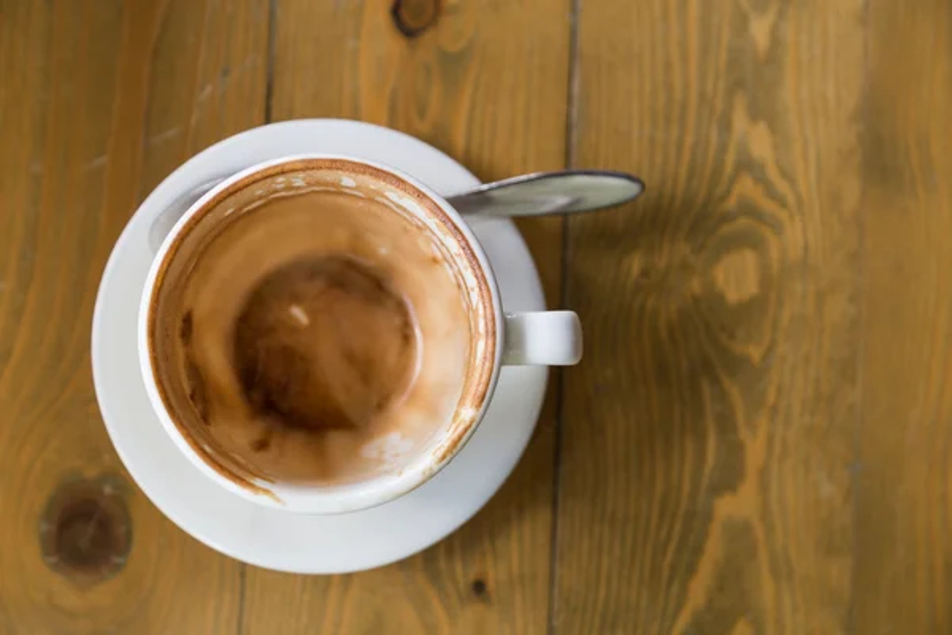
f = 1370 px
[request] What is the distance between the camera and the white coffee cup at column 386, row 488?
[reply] Approx. 388mm.
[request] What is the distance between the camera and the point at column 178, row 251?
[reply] Approx. 390mm.
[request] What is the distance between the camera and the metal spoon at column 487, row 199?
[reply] Approx. 427mm.
